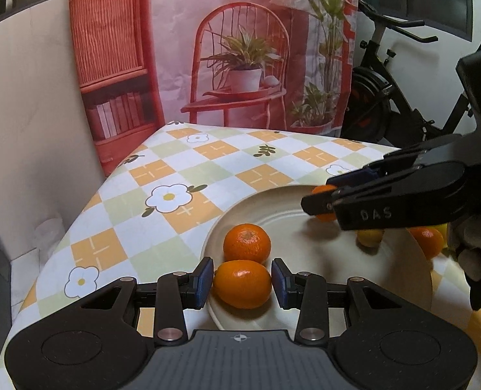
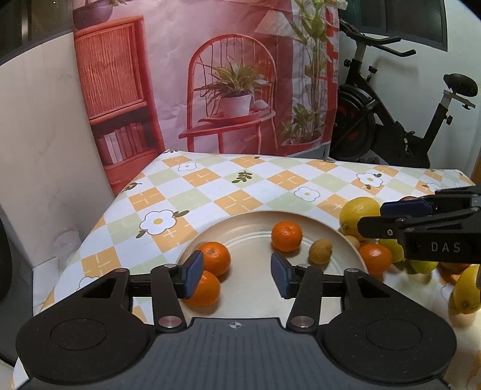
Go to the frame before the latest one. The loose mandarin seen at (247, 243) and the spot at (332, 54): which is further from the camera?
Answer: The spot at (332, 54) is further.
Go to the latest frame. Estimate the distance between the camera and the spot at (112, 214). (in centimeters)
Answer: The depth is 33.5 centimetres.
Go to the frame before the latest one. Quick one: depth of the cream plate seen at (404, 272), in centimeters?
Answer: 17.3 centimetres from the camera.
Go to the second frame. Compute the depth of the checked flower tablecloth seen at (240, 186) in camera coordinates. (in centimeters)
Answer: Maybe 38.3 centimetres.
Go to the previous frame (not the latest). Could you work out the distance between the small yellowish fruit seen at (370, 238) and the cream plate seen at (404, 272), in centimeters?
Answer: The distance is about 4.7 centimetres.
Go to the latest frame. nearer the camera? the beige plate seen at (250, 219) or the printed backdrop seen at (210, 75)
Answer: The closer one is the beige plate.
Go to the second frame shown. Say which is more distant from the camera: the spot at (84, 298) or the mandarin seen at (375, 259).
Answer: The mandarin seen at (375, 259) is more distant.
